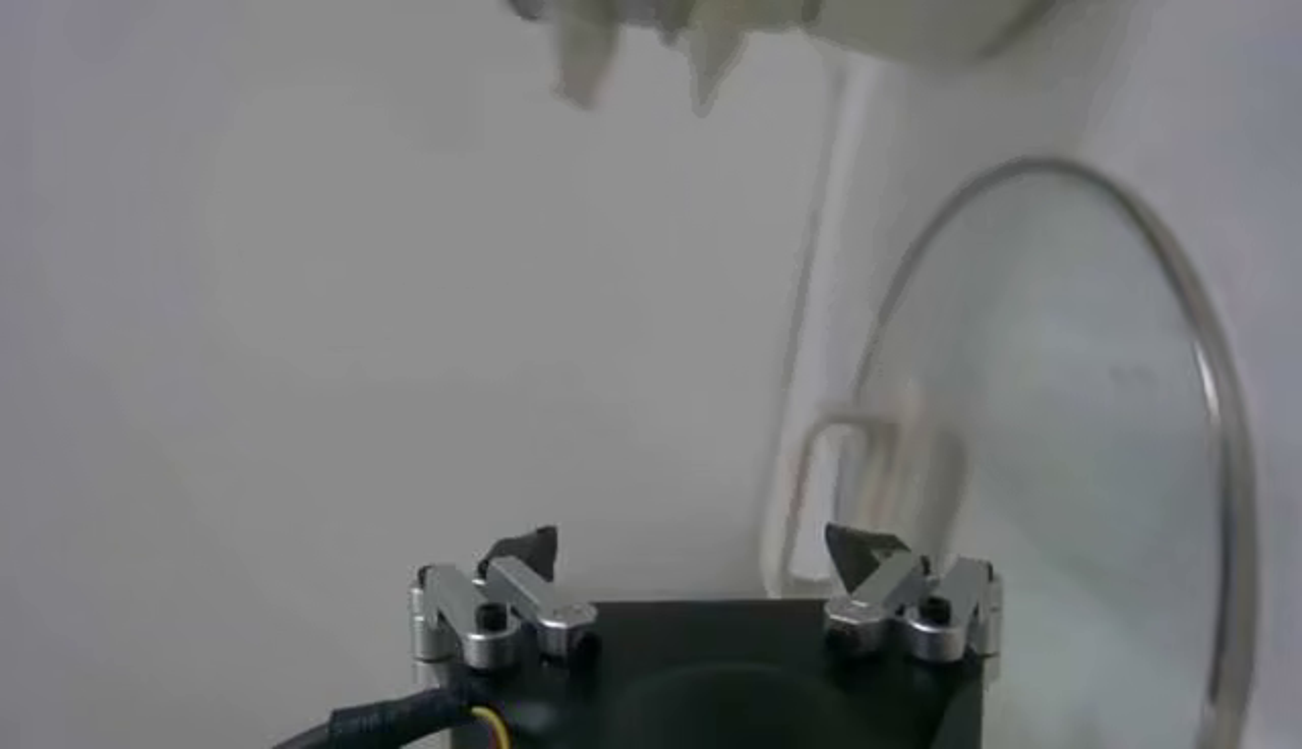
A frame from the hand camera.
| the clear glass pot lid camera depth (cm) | 22.9 |
